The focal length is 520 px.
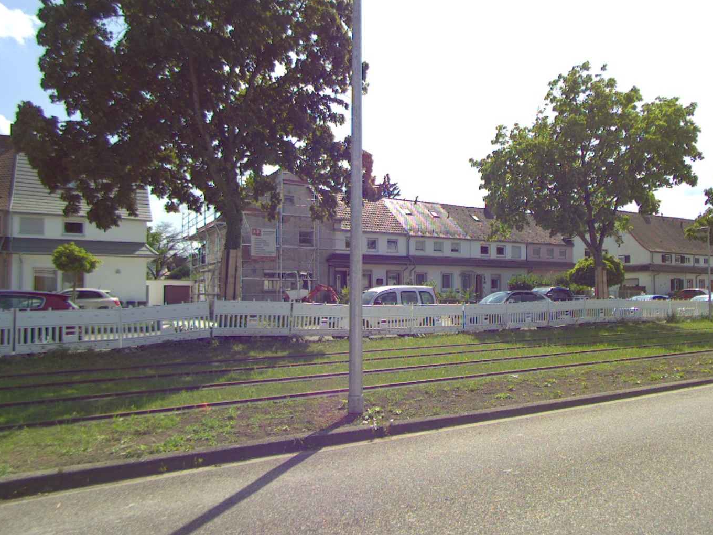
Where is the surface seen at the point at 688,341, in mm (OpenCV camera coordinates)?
(9313, 2004, 14112)

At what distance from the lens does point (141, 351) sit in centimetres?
1230

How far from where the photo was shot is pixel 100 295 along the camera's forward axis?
2459 centimetres

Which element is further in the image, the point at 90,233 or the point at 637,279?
the point at 637,279

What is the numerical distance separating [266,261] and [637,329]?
73.7ft

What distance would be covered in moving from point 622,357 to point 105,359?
11.3m

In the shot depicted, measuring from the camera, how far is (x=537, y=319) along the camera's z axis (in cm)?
1995

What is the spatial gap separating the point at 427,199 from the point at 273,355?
3564cm

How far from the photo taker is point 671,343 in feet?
44.9

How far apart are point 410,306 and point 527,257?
31.5m

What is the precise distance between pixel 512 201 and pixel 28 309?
54.1ft

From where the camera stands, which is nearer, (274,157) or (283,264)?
(274,157)

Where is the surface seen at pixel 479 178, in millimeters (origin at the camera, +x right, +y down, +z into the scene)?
(5475, -3791, 22670)

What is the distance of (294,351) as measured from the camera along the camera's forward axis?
498 inches

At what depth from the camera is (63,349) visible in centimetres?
1195

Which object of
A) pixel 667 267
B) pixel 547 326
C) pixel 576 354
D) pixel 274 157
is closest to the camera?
pixel 576 354

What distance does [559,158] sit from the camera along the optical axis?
2110cm

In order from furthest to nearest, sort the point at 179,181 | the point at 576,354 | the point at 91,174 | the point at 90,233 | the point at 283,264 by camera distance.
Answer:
the point at 283,264
the point at 90,233
the point at 179,181
the point at 91,174
the point at 576,354

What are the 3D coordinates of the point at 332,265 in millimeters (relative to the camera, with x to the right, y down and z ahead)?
(-1678, -108, 36071)

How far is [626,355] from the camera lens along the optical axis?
11379 millimetres

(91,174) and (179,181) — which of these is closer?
(91,174)

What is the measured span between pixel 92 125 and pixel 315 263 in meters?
23.0

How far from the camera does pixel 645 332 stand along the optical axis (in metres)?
17.6
